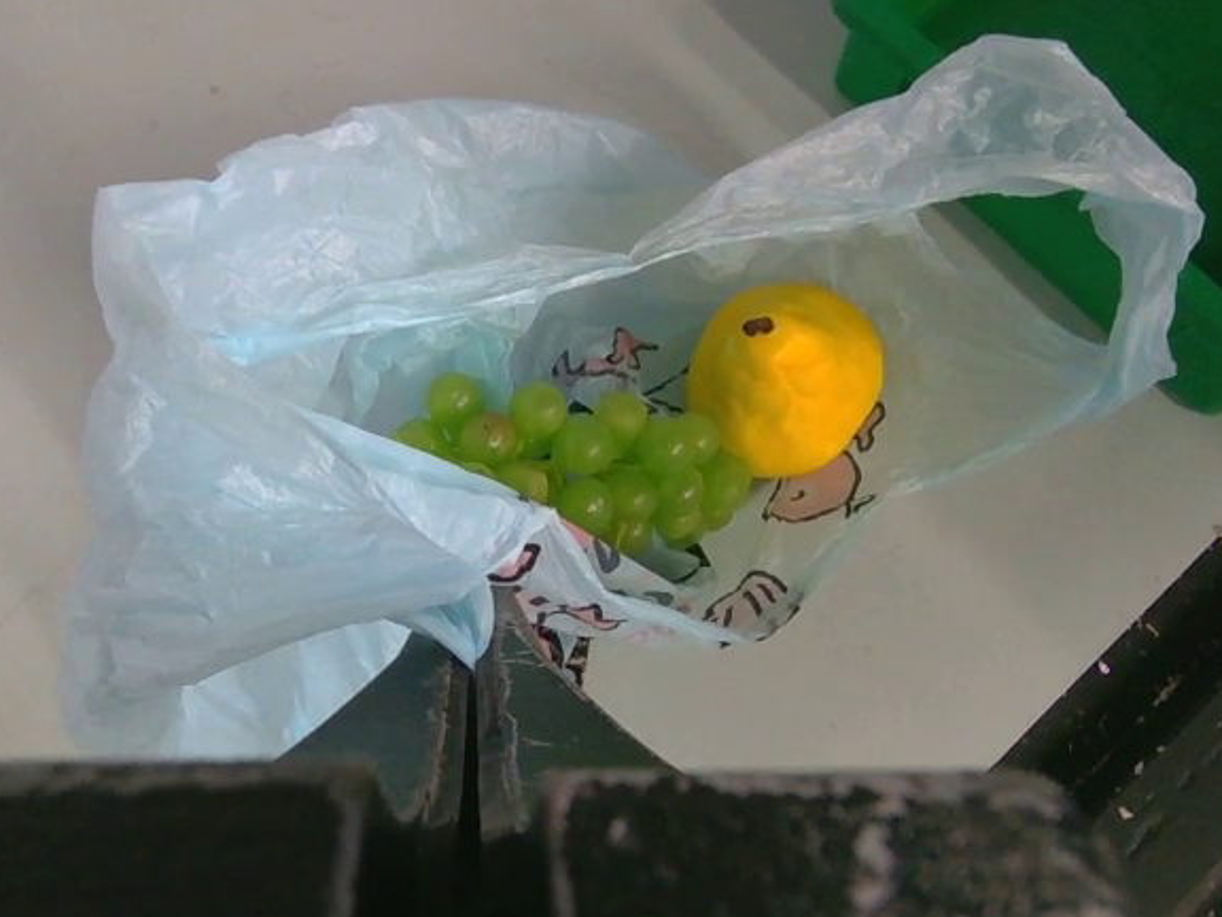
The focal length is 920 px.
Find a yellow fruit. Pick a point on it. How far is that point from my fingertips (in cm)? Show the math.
Where the fingertips would meet: at (477, 609), depth ≈ 14.9 cm
Yellow fruit: at (783, 374), depth ≈ 31.2 cm
Forward = object depth − fingertip depth = 31.2 − 14.9 = 16.3 cm
Right of the fingertips ≈ 10.3 cm
Down from the fingertips ≈ -5.9 cm
Total distance = √(forward² + right² + down²) = √(16.3² + 10.3² + (-5.9)²) = 20.2 cm
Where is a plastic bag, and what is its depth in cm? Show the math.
Location: (491, 240)
Opposite edges: (550, 112), (674, 638)
Size in pixels = √((674 − 550)² + (638 − 112)²) = 540 px
Physical size ≈ 16.2 cm
Depth = focal length × physical size ÷ size in pixels = 920 × 16.2 ÷ 540 = 27.6 cm
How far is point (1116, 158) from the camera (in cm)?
23.1
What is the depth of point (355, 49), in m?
0.450
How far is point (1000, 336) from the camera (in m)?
0.388
